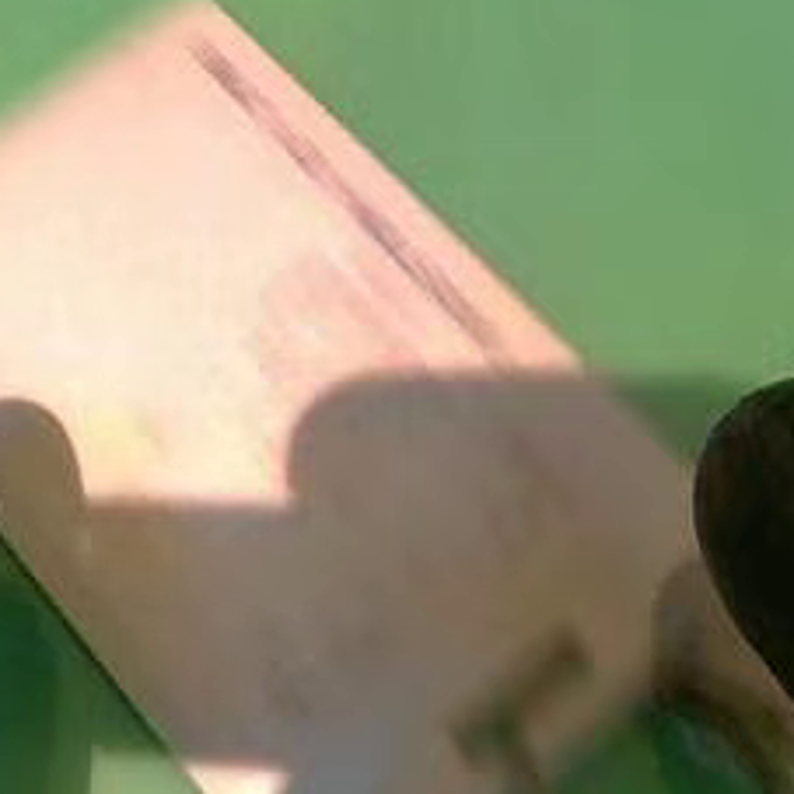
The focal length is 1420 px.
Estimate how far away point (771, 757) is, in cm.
11.1
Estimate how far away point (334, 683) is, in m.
0.113
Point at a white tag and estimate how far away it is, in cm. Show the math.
Position in the image: (323, 494)
Endpoints: (69, 614), (501, 281)
Apparent size = √((501 − 69)² + (614 − 281)²) = 545 px
Actual size ≈ 4.9 cm
Distance = focal length × actual size / apparent size = 1420 × 4.9 / 545 = 12.8 cm
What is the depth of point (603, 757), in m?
0.113
